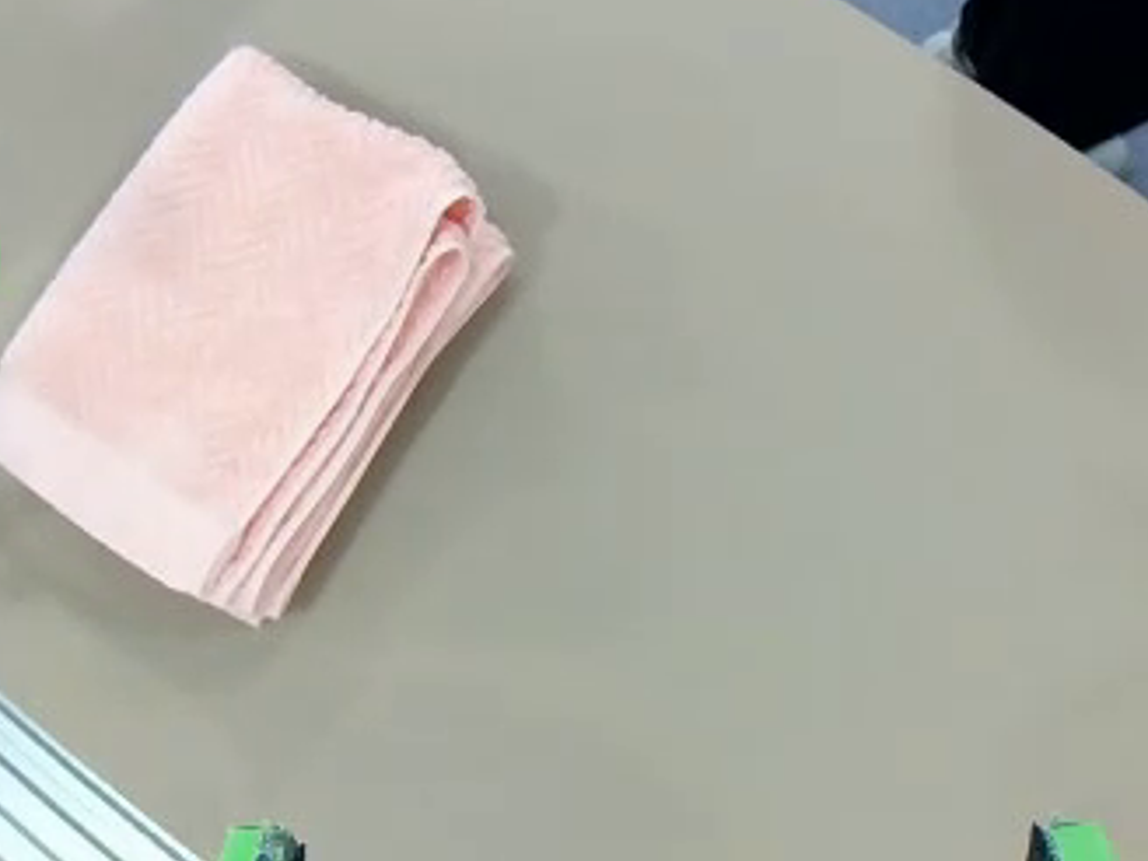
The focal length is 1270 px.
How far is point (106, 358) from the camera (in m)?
0.616
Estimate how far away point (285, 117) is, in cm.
61.8
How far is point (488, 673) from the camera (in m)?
0.655
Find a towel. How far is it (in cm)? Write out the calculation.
Position in the image: (201, 390)
Endpoints: (104, 541), (380, 123)
Size in pixels = √((380 − 104)² + (541 − 123)²) = 501 px
Real size ≈ 25.2 cm
Depth = focal length × real size / size in pixels = 1270 × 25.2 / 501 = 63.9 cm
